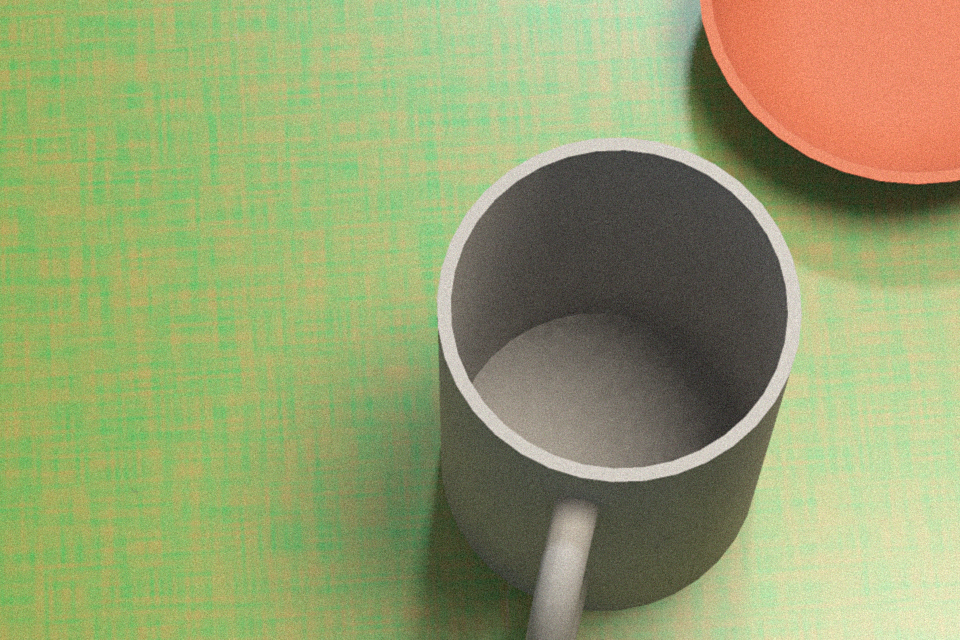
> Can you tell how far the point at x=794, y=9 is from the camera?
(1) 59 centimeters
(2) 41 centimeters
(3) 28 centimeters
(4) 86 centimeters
4
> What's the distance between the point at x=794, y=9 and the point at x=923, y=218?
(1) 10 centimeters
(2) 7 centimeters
2
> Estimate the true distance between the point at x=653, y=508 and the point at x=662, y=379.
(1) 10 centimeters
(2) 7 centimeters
1
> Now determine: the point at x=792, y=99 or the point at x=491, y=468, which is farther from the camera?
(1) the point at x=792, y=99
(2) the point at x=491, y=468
1
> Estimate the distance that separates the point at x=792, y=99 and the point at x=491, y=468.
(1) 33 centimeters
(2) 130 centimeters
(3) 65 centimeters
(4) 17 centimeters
4
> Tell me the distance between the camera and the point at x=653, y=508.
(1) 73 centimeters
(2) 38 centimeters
1
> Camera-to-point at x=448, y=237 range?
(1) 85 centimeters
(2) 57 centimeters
1
